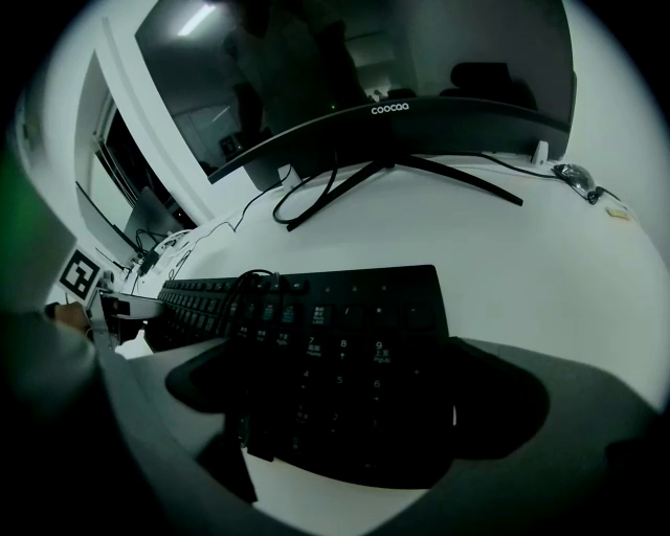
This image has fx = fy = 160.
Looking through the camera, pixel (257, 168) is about 303 mm away.
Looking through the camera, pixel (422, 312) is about 97 mm away.
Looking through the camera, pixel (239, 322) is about 120 mm away.
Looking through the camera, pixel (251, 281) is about 138 mm away.
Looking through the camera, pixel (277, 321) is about 114 mm away.
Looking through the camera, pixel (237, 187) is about 427 mm away.
